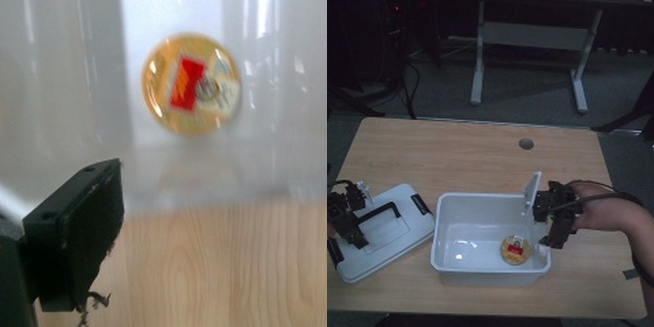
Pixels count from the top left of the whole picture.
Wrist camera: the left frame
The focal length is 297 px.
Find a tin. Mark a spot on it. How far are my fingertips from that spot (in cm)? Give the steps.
Where the fingertips would meet: at (231, 180), depth ≈ 11.2 cm
Tin: at (192, 83), depth ≈ 22.7 cm
Forward = object depth - fingertip depth = 22.7 - 11.2 = 11.5 cm
Right of the fingertips ≈ -2.0 cm
Down from the fingertips ≈ -6.7 cm
Straight-line distance = √(forward² + right² + down²) = √(11.5² + (-2.0)² + (-6.7)²) = 13.5 cm
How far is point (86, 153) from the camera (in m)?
0.23
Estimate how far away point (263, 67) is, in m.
0.24
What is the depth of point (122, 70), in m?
0.23
